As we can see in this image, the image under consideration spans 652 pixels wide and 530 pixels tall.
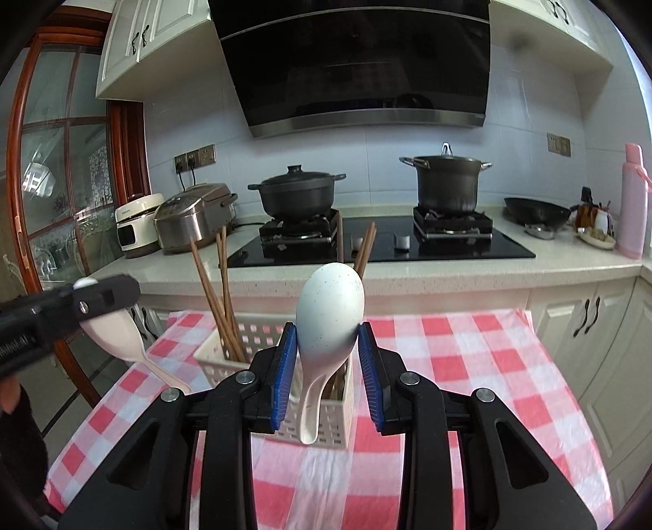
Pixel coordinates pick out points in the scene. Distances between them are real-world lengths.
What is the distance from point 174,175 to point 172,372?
1090 mm

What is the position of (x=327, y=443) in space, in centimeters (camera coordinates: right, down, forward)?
(-0.1, 20.1, 24.1)

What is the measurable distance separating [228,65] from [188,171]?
601 mm

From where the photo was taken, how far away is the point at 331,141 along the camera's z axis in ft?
3.015

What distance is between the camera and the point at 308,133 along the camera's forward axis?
91.8cm

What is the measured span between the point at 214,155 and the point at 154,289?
0.722 m

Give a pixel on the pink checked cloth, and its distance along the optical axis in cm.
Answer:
[448, 367], 34.5 cm

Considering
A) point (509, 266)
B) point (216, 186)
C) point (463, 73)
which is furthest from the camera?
point (216, 186)

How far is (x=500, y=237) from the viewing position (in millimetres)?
598

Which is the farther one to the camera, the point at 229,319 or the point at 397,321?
the point at 397,321

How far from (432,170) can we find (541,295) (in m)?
0.433

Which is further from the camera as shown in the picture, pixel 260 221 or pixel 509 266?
pixel 260 221

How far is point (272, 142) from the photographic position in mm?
951

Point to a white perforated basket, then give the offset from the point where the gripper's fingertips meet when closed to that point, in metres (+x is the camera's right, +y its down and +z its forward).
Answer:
[261, 334], offset (-0.079, 0.041, 0.155)

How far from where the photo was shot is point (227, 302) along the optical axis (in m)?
0.273

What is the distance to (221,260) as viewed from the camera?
27.6cm

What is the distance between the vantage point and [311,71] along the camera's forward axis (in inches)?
25.46

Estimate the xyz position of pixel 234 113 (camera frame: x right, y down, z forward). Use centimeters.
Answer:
(-41.3, -69.7, 90.9)

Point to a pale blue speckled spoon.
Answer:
[330,310]

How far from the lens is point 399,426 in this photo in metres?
0.066
